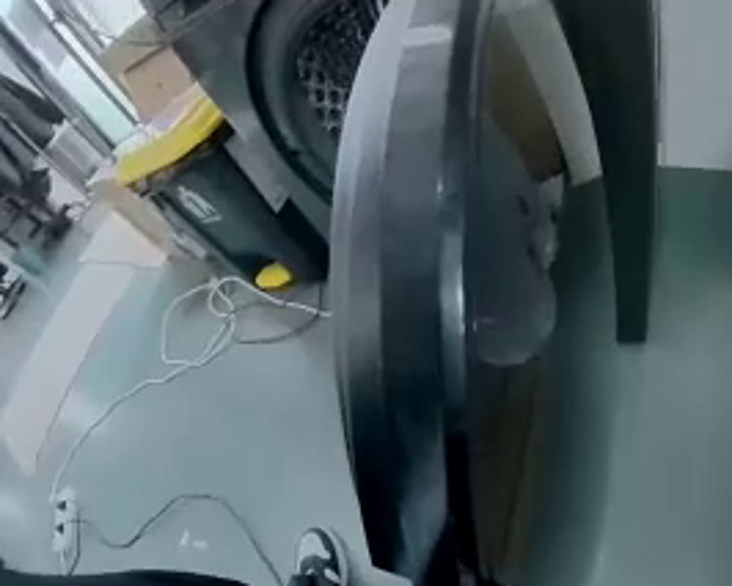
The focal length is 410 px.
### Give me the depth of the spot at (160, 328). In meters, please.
1.203 m

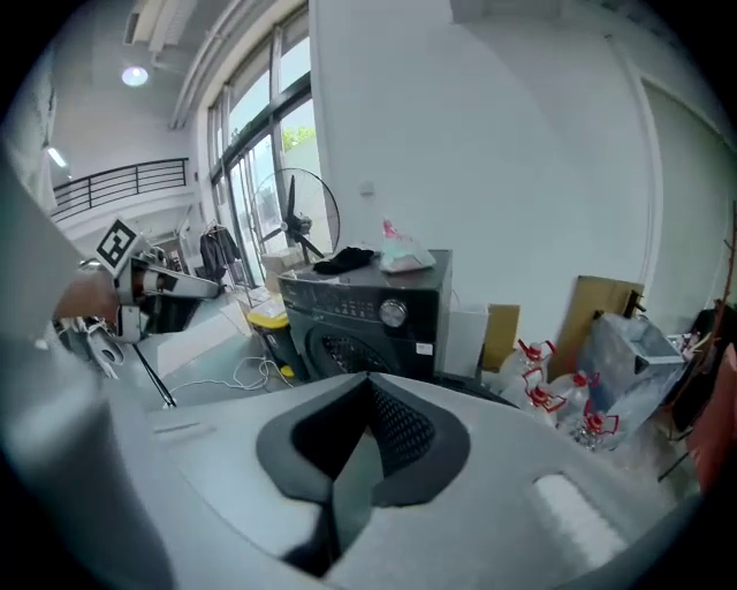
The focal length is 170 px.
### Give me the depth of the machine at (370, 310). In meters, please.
0.437 m

